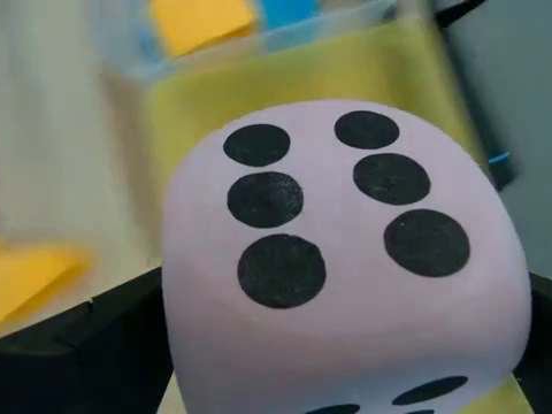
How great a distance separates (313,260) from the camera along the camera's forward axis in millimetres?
74

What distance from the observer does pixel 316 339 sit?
0.215 ft

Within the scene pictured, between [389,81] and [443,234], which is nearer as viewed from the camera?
[443,234]

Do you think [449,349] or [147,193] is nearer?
[449,349]

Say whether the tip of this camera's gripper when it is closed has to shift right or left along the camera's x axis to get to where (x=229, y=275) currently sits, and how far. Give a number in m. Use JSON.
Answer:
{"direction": "left", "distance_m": 0.028}

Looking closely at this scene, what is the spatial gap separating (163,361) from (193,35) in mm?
198

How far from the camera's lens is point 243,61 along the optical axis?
0.780ft

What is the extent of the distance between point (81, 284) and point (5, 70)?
0.174 m

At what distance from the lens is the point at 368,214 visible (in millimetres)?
81

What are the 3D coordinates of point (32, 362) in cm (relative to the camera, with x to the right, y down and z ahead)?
(-3.3, 2.1, 5.3)

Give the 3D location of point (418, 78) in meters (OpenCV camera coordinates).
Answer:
(0.102, -0.092, 0.261)

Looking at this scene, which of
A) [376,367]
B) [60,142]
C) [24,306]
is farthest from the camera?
[60,142]

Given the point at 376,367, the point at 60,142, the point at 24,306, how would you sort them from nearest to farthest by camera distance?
the point at 376,367, the point at 24,306, the point at 60,142

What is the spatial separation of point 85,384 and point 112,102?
272 mm

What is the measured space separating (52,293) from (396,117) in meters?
0.272

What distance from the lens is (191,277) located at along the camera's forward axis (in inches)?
2.98

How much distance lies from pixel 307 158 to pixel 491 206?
4.5 cm

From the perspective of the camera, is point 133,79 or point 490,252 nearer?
point 490,252

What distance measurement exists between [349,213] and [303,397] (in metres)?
0.038

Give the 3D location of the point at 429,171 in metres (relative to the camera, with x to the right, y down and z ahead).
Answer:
(0.037, -0.008, 0.088)

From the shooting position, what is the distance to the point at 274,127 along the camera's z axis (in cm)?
10.3

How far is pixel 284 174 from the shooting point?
0.090m

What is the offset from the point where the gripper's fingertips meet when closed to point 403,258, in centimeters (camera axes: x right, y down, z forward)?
(0.7, -0.9, -3.5)

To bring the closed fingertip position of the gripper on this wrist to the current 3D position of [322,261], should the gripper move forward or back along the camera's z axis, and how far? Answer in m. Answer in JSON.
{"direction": "back", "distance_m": 0.034}

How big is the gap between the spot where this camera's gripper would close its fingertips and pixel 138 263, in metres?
0.209

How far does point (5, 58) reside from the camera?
30.0 cm

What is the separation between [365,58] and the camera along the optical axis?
274mm
